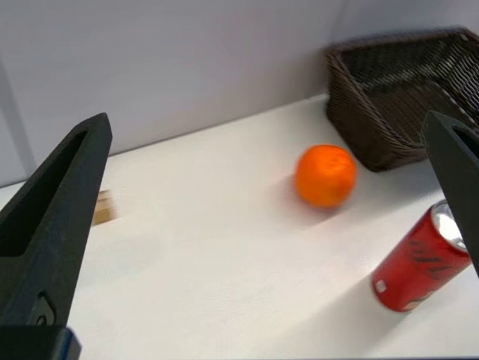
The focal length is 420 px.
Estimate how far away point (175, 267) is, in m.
0.451
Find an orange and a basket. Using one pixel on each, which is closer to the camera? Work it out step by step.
Orange: at (325, 173), depth: about 48.6 cm
Basket: at (404, 75), depth: about 69.2 cm
Comparison: 48.6 < 69.2
Closer to the camera: orange
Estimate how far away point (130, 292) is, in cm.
42.7
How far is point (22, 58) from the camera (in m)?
0.375
